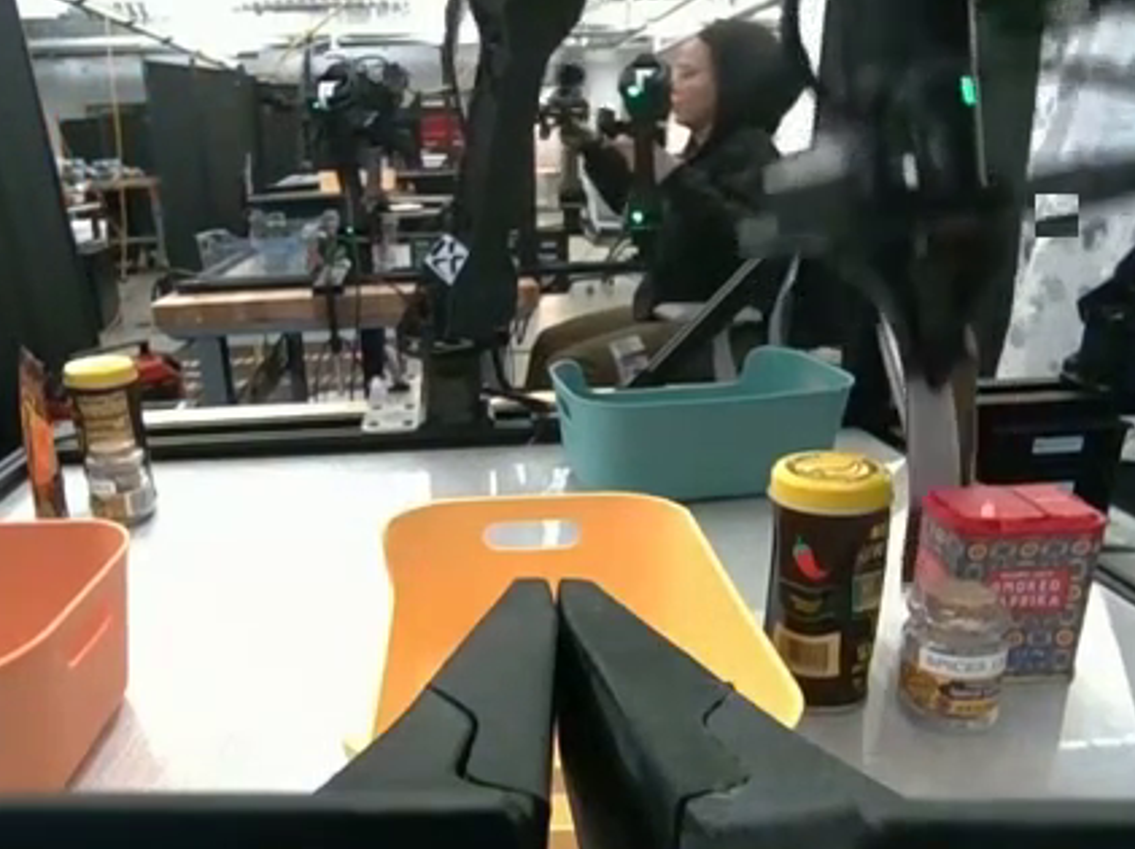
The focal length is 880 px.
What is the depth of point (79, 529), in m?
0.42
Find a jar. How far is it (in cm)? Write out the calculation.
Location: (955, 613)
Endpoints: (942, 725), (966, 581)
Span in pixels = √((966 − 942)² + (725 − 581)²) = 146 px
Actual span ≈ 6.5 cm
Distance = focal length × actual span ÷ span in pixels = 880 × 6.5 ÷ 146 = 39.2 cm
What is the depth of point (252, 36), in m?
3.69
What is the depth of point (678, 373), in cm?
75.3
